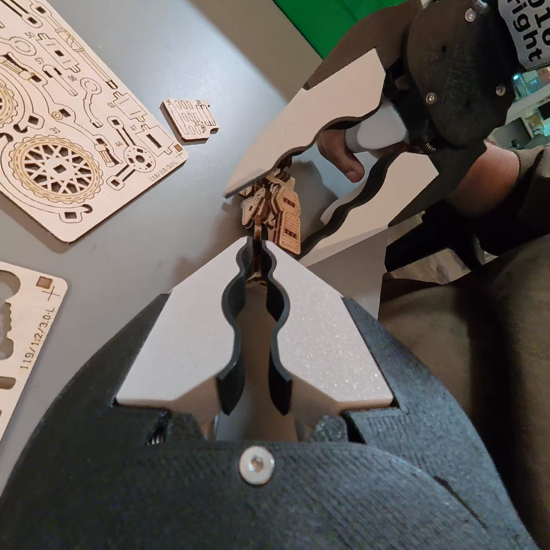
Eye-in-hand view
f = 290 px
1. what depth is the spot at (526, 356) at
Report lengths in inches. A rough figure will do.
8 inches.
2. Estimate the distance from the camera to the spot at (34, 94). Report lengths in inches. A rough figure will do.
5 inches.
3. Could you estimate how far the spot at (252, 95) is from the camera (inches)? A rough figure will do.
9 inches.
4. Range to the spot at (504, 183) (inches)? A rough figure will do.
12 inches.
